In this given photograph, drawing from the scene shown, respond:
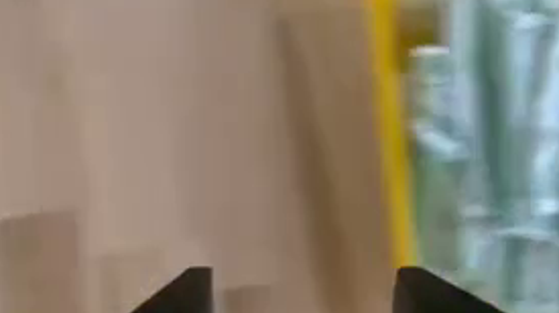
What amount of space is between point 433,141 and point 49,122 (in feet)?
0.533

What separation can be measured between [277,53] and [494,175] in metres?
0.105

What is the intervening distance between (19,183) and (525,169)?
20.5 centimetres

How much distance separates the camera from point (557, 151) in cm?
23.1

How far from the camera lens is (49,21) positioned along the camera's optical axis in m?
0.289

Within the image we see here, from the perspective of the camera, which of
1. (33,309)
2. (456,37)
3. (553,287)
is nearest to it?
(553,287)

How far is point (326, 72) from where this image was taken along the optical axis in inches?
11.19

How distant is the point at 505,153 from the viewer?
9.22 inches

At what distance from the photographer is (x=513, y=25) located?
0.802ft

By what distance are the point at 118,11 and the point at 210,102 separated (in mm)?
58

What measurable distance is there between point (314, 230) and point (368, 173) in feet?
0.109

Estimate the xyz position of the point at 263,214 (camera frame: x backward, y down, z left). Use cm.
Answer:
(-27.9, 2.5, 0.7)

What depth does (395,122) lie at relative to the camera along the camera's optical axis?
22.6cm

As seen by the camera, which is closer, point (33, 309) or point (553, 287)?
point (553, 287)

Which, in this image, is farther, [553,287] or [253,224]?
[253,224]

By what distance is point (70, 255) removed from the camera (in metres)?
0.278

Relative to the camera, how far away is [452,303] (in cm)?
8.9

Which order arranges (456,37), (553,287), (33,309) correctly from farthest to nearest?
(33,309)
(456,37)
(553,287)

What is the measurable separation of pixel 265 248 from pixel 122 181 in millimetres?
68

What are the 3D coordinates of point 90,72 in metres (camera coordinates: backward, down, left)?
(-0.286, -0.037, 0.083)

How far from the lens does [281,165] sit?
28.1 centimetres

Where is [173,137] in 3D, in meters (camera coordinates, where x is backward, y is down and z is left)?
(-0.283, -0.008, 0.046)

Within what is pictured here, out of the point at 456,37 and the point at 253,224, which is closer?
the point at 456,37
